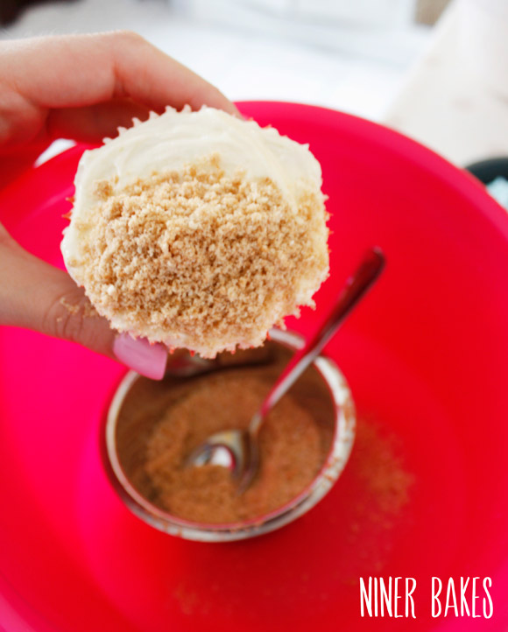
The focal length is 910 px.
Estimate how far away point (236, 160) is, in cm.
24.6
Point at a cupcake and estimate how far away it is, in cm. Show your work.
Location: (198, 230)
Edges: (67, 228), (327, 233)
Apparent size = sqrt((327 - 67)**2 + (233 - 228)**2) = 260 px
Physical size ~ 6.9 cm
Depth = focal length * physical size / apparent size = 910 * 6.9 / 260 = 24.1 cm
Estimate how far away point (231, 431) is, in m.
0.319
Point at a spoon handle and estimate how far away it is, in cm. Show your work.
Location: (323, 332)
Edges: (250, 430), (381, 251)
Apparent size = sqrt((381 - 250)**2 + (430 - 251)**2) = 222 px
Physical size ~ 7.5 cm
Depth = focal length * physical size / apparent size = 910 * 7.5 / 222 = 30.7 cm
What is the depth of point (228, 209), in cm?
23.5
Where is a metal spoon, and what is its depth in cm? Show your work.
Location: (286, 379)
Edges: (201, 465), (381, 251)
Apparent size = sqrt((381 - 201)**2 + (465 - 251)**2) = 280 px
Physical size ~ 9.5 cm
Depth = focal length * physical size / apparent size = 910 * 9.5 / 280 = 30.9 cm
